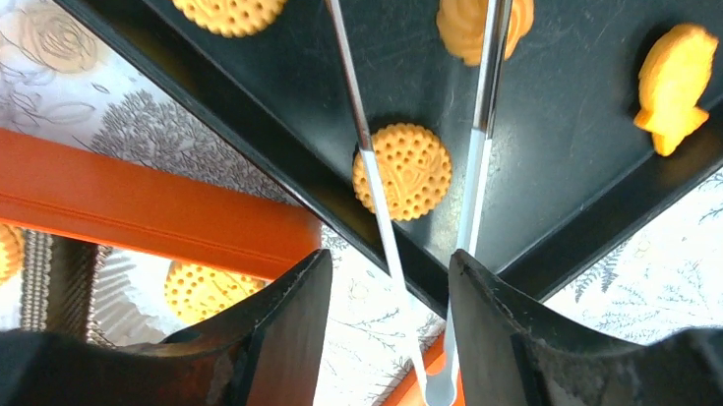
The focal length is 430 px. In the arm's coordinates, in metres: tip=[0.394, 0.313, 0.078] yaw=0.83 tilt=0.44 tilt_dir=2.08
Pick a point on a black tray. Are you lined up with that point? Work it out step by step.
Black tray: at (579, 40)
Going straight down, the gripper lands at: (372, 193)
Offset right in the picture ≈ 0.101 m
Offset up in the picture ≈ 0.061 m
Picture right, in the arm's axes = (cos(yaw), sin(yaw)) = (cos(0.83), sin(0.83)) = (0.675, 0.738)
Picture up, in the arm's axes = (-sin(yaw), cos(yaw)) = (-0.738, 0.675)
Move = offset right · picture right + offset up · picture up = 0.101 · (0.675, 0.738) + 0.061 · (-0.738, 0.675) = (0.023, 0.116) m
Goal = tip + move = (0.394, 0.313) + (0.023, 0.116) = (0.417, 0.429) m
Distance to move = √(0.023² + 0.116²) = 0.118 m
Lined up (within 0.02 m)? 0.118 ≥ 0.02, so no
